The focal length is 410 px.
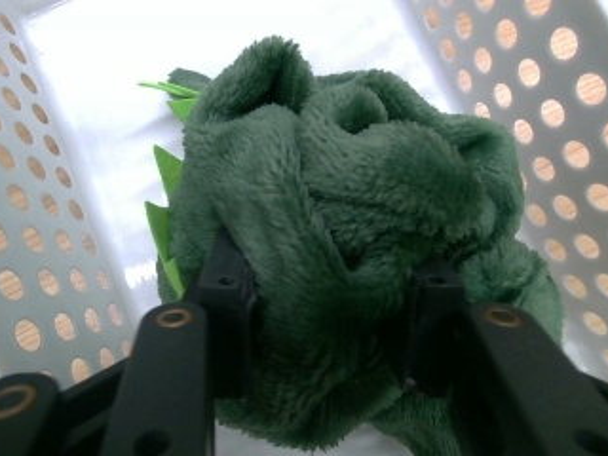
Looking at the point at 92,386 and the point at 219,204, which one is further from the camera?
the point at 219,204

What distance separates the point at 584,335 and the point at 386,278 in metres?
0.118

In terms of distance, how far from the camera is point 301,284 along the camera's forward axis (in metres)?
0.081

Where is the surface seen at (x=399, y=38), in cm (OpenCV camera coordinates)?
(4.0, -8.0, 17.6)

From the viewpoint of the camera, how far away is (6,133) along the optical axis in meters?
0.127

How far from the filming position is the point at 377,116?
0.095 m

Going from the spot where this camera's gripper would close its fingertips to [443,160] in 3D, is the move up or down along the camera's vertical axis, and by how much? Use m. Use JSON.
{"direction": "up", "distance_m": 0.021}

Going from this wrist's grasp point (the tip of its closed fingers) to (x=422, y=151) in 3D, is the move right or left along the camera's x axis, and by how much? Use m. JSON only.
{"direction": "right", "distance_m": 0.023}

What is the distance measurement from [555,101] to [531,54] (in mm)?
16

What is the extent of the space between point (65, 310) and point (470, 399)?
0.112 meters

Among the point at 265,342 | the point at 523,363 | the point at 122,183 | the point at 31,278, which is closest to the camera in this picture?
the point at 523,363

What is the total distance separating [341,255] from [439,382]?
1.23 inches

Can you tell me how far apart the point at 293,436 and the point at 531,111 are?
12.0 cm

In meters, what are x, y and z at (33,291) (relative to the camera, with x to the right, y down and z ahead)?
(-0.076, 0.018, 0.109)

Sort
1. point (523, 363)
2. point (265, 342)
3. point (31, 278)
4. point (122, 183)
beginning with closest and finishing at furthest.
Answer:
point (523, 363), point (265, 342), point (31, 278), point (122, 183)

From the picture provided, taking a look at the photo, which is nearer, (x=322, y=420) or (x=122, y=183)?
(x=322, y=420)

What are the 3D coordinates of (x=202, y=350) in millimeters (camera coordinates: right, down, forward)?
(-15, 19, 62)

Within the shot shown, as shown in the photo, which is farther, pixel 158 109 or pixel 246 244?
pixel 158 109

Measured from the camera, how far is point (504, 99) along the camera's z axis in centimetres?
14.5

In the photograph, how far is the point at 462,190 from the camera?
86 millimetres

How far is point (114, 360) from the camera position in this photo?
134 mm

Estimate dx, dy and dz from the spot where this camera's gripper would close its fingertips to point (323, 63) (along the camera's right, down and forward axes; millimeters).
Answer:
(8, -77, 61)

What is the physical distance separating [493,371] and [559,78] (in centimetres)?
9.6

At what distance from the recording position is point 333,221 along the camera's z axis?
3.28 inches

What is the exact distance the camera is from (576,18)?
0.356ft

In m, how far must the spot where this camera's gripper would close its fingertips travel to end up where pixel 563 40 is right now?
0.089

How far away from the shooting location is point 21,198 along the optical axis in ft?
0.399
